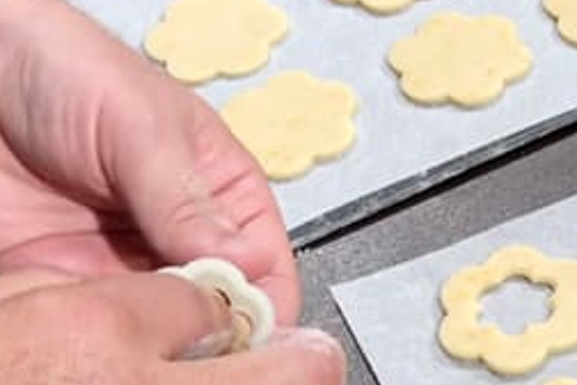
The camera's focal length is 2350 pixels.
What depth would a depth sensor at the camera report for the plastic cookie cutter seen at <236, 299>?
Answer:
~59.5 cm.
